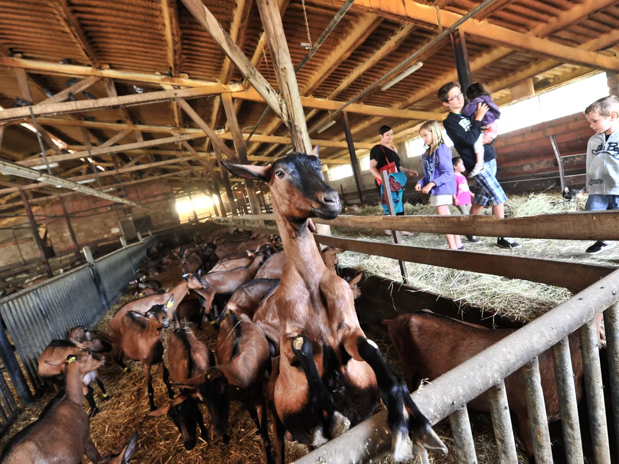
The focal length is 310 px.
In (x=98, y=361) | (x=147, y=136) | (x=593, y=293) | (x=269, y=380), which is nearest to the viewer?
(x=593, y=293)

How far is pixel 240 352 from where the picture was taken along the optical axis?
116 inches

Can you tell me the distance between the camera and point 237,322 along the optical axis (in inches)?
142

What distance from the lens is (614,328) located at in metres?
1.11

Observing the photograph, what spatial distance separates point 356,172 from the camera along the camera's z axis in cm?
985

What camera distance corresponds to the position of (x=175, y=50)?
665 centimetres

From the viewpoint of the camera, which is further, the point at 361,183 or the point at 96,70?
the point at 361,183

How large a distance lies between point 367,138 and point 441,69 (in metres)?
9.59

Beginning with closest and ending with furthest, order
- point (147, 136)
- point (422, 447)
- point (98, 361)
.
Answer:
point (422, 447) → point (98, 361) → point (147, 136)

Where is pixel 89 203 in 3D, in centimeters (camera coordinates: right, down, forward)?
(-1634, -216, 2410)

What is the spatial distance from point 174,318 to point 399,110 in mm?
10532

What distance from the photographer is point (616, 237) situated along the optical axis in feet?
4.82

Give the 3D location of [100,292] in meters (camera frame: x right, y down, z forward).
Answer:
(-5.30, 1.54, 8.20)

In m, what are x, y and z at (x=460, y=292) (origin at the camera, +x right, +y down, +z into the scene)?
(1.39, 0.55, 2.76)

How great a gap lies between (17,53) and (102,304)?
5.89m

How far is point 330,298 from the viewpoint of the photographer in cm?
171

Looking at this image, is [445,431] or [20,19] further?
[20,19]

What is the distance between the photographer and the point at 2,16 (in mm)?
5810

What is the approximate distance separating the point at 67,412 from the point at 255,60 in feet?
21.9

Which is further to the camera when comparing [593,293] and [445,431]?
[445,431]

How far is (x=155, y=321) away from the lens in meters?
4.07

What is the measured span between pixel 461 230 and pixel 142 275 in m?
9.90

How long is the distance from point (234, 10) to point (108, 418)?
250 inches
